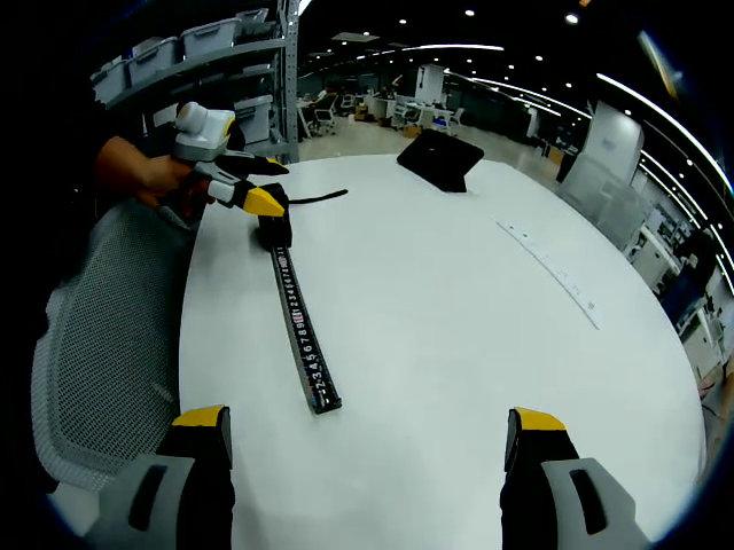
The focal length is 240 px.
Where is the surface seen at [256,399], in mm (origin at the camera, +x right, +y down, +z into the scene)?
(-106, 102, 193)

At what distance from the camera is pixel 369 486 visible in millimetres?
153

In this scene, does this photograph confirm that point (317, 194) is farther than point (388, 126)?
No

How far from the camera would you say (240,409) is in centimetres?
18.4

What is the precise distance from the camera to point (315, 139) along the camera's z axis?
3.187m

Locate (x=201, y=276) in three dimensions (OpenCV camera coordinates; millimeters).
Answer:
(-243, -19, 289)

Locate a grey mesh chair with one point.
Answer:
(103, 344)

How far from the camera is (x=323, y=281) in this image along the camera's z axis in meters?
0.297

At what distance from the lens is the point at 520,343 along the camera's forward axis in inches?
10.03

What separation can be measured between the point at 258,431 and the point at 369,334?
15.0 centimetres

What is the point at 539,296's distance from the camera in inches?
12.18

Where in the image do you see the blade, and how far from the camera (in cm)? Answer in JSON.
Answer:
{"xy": [301, 344], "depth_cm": 22.5}

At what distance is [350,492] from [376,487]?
22mm

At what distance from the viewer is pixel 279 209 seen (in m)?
0.276

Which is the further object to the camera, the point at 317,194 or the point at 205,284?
the point at 317,194

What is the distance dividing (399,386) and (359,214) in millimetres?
292

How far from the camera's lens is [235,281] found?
288 millimetres

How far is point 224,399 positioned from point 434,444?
20.1cm

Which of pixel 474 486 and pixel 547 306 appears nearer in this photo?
pixel 474 486

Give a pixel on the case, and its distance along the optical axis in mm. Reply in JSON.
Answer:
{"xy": [275, 229], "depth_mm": 321}
